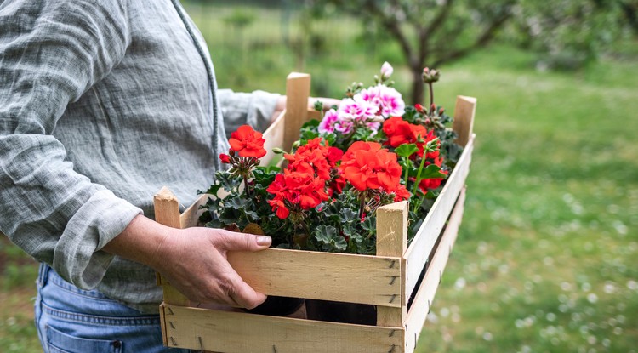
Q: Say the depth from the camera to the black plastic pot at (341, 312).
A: Measured from the camera, the black plastic pot at (341, 312) is 4.2 feet away.
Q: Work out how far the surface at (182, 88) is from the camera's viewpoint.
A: From the lens, the surface at (182, 88) is about 4.4 feet away.
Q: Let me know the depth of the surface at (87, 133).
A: The distance from the camera to the surface at (87, 133) is 4.2 feet.
